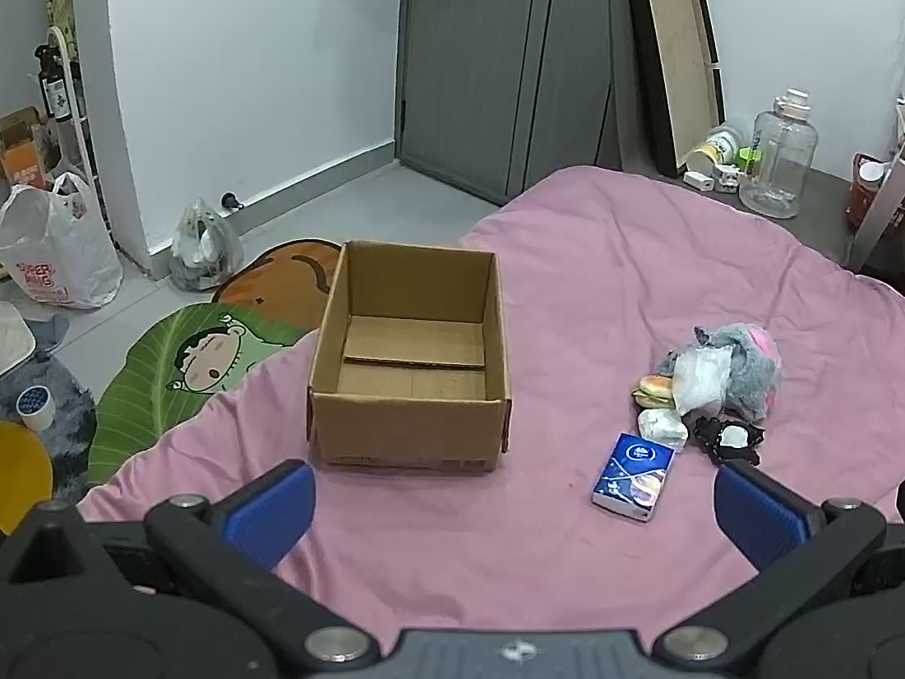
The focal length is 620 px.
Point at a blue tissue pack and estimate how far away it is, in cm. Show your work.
Pixel: (630, 484)
Edges: (605, 466), (662, 487)
Apparent size = sqrt((662 - 605)^2 + (487 - 466)^2) = 61 px
True size ≈ 5.2 cm
Distance = focal length * true size / apparent size = 620 * 5.2 / 61 = 52.9 cm
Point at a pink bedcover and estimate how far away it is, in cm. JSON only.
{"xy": [612, 265], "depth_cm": 76.8}
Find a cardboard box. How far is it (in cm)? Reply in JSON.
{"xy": [411, 377], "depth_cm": 58.3}
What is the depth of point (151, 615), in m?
0.057
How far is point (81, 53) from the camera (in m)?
1.071
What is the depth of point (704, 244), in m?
0.830
